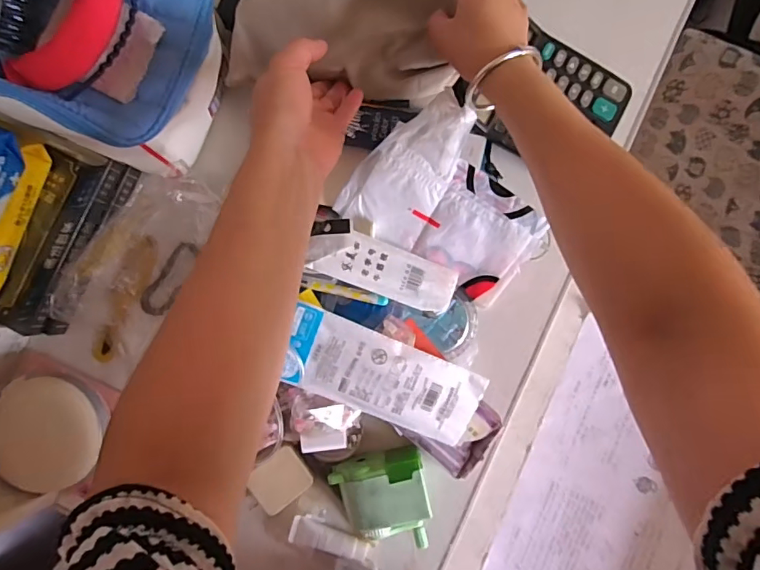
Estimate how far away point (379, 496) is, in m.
0.43
